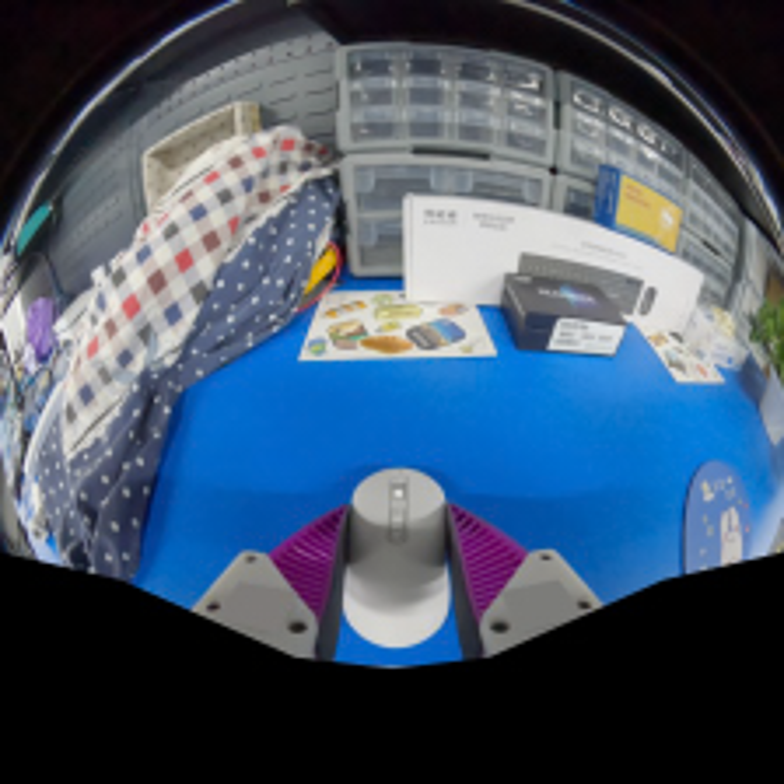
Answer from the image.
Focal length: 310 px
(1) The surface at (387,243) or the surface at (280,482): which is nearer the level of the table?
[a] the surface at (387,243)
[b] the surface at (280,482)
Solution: [b]
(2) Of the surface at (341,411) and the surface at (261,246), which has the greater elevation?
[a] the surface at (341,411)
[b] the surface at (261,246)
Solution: [b]
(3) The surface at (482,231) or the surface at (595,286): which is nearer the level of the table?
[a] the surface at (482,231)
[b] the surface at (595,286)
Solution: [b]
